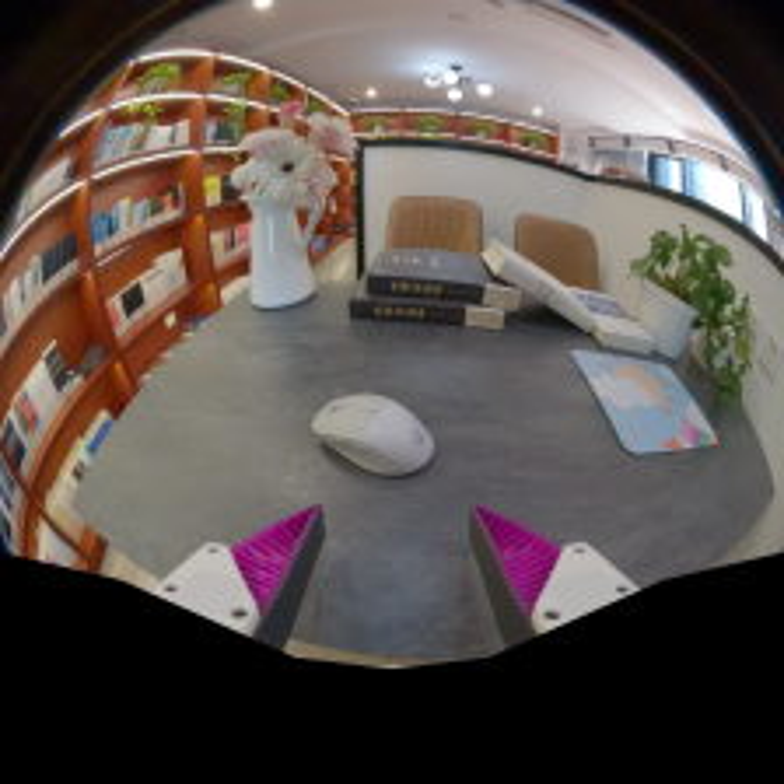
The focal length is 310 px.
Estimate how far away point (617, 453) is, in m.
0.254
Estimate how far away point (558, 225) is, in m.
0.898
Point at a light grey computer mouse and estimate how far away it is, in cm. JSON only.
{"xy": [376, 435], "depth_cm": 23.4}
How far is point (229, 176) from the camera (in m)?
1.476
